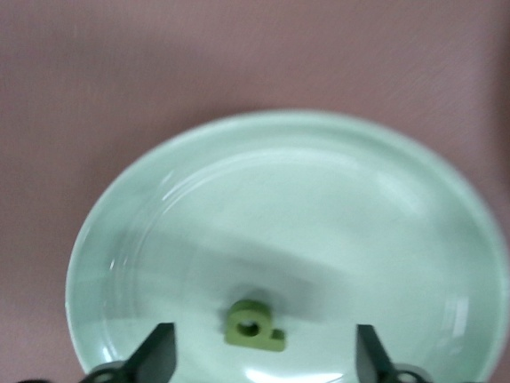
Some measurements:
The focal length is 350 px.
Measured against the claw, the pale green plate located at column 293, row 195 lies right.
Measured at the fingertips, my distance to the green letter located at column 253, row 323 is 1.5 centimeters.
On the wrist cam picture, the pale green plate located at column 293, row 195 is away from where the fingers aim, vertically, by 7.3 centimeters up.
